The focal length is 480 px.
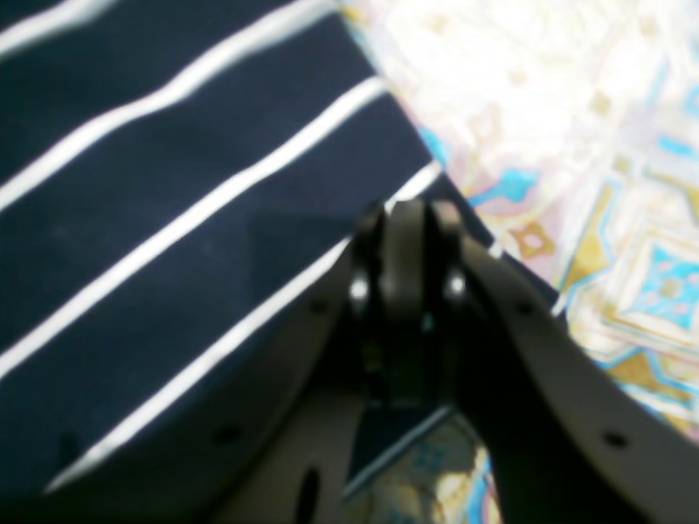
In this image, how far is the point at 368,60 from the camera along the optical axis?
6.34 inches

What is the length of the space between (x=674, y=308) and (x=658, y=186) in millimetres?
48

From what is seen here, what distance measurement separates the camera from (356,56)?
16.1 cm

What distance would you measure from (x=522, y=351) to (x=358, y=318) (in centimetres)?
3.2

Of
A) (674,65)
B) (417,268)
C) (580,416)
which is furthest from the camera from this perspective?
(674,65)

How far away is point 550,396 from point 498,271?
32mm

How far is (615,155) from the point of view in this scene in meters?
0.162

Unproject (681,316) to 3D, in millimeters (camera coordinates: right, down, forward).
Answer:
(128, 21, 168)

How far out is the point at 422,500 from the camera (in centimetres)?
17.8

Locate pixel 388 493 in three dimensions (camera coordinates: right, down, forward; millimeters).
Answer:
(15, 87, 178)

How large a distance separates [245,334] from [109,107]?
0.277ft

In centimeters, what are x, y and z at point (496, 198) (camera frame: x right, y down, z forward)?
(5.3, -2.3, 16.5)

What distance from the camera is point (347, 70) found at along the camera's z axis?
0.529 ft

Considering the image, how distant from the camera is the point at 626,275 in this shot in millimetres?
167

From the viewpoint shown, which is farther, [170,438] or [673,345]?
[673,345]

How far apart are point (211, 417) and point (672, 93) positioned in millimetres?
184

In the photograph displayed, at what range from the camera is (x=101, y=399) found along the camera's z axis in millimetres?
175

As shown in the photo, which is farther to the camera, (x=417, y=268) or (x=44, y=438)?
(x=44, y=438)

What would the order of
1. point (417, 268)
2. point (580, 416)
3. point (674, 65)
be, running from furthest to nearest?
point (674, 65) > point (417, 268) > point (580, 416)

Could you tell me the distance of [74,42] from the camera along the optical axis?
0.163m

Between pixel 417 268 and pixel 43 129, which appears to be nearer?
pixel 417 268

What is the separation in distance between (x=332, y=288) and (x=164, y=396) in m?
0.109

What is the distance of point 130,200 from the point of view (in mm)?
168
